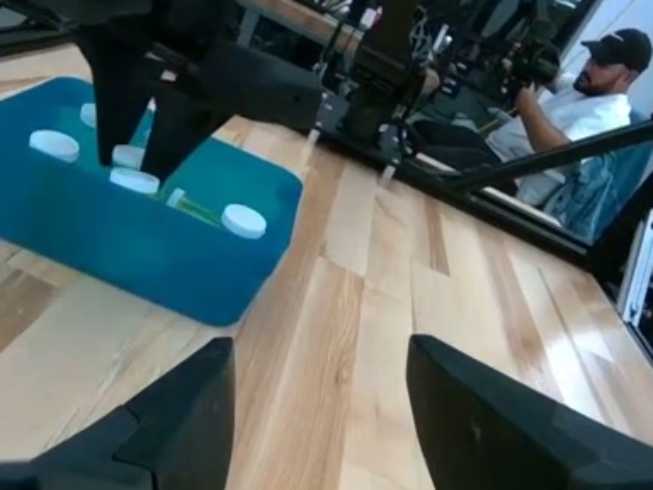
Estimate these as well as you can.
Guess how far the table near [368, 329] is from the lens. Answer in metres. A rough figure will do. Tell me briefly. Answer: The distance from the camera to the table near [368, 329] is 0.41 m.
Guess how far point [167, 450] is from the lens. Answer in metres. A rough figure will do. Tell me briefly. Answer: The distance from the camera to point [167, 450] is 0.06 m.
Guess how far point [332, 237] is from the lens. Answer in metres. A rough figure will do. Tell me briefly. Answer: The distance from the camera to point [332, 237] is 0.52 m.
Guess how far point [261, 208] is from the lens. Answer in metres. A rough figure will do. Tell me briefly. Answer: The distance from the camera to point [261, 208] is 0.41 m.
Guess how far point [116, 17] is from the lens. Answer in metres. A rough figure will do. Tell me briefly. Answer: The distance from the camera to point [116, 17] is 0.25 m.
Guess how far point [145, 422] is from the lens. Answer in metres. A rough figure will do. Tell me briefly. Answer: The distance from the camera to point [145, 422] is 0.07 m.
Depth estimate for point [565, 320], please. Answer in metres. A rough figure will do. Tell me briefly. Answer: Measured from the camera, point [565, 320] is 0.60 m away.
